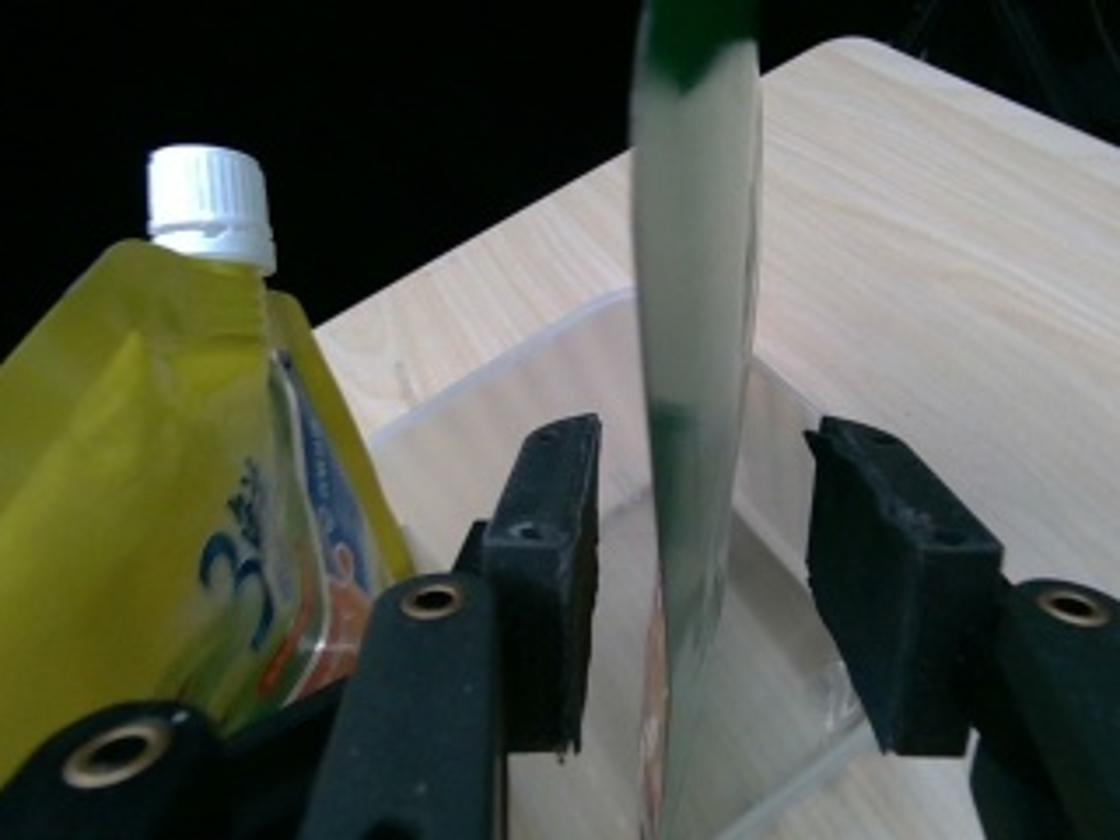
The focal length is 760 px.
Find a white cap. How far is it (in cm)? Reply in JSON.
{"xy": [208, 190], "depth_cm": 13.9}
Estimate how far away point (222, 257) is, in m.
0.139
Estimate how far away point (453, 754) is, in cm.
5.3
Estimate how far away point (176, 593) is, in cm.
11.5
